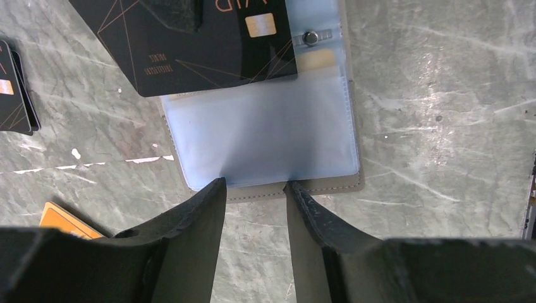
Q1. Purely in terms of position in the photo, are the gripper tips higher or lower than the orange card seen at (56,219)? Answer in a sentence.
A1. In the photo, the gripper tips appear higher than the orange card seen at (56,219).

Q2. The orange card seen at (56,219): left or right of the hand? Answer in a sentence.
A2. To reach the orange card seen at (56,219), the hand has to go left.

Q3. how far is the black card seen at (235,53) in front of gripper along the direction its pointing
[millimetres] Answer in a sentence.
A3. Only counting the approach direction, the black card seen at (235,53) is forward of the fingertip plane by 24 mm.

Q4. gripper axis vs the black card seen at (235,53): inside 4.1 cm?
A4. No

